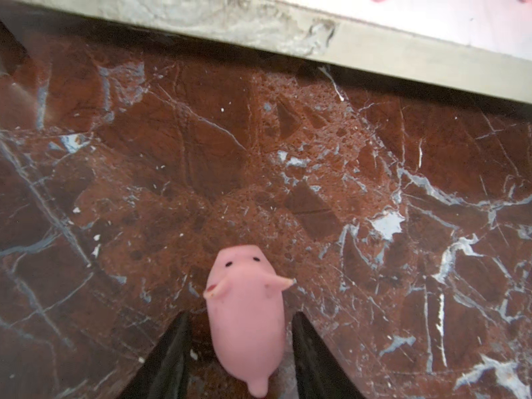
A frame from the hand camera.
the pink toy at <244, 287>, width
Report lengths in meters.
0.030m
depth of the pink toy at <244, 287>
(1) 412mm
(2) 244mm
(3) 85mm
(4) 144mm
3
